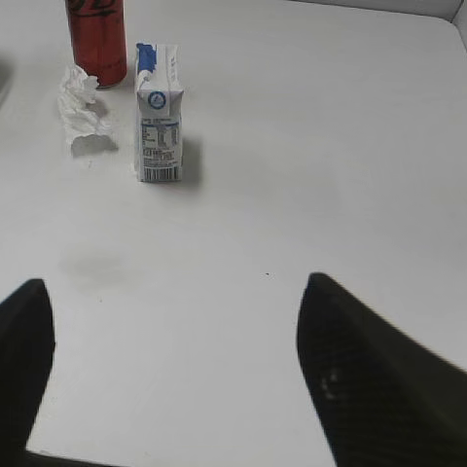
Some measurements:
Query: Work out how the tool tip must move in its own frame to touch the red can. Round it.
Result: 3 inches to the left, 2 inches up, 16 inches forward
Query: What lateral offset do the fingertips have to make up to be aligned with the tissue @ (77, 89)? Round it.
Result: 4 inches to the left
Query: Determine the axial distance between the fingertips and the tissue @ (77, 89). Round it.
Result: 15 inches
